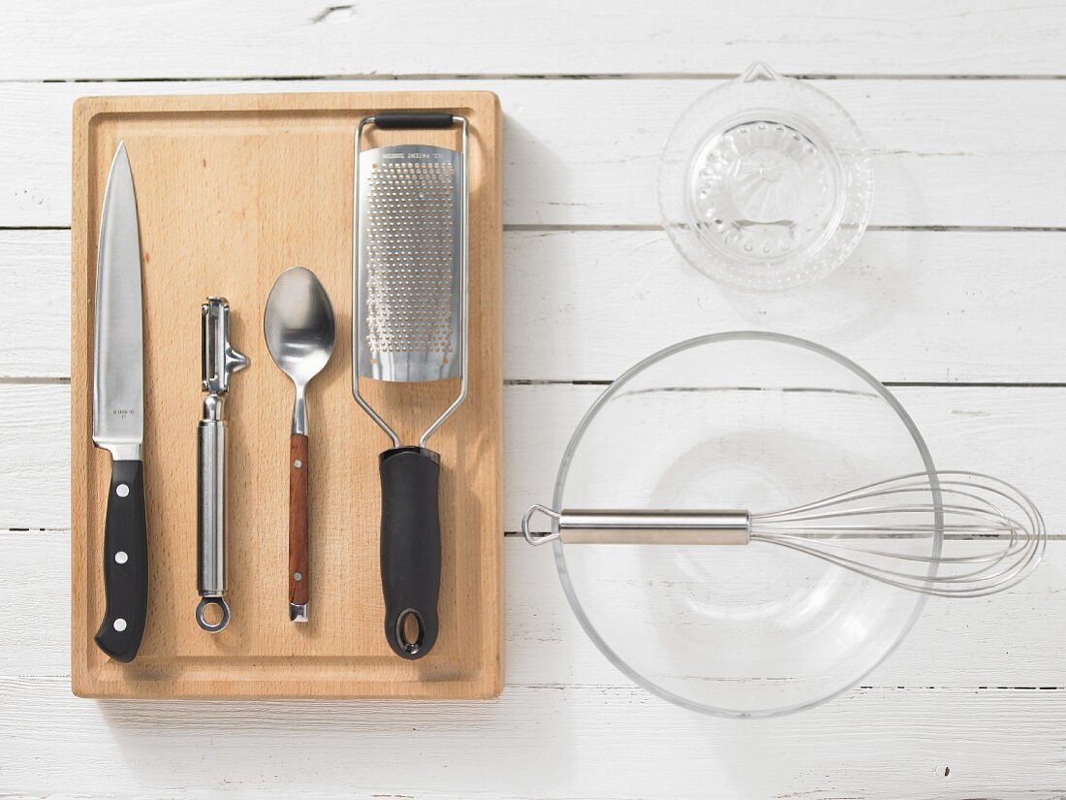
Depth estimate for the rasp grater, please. Around 70.5cm.
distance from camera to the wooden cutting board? Around 73.7cm.
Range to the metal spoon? Around 72.6cm.
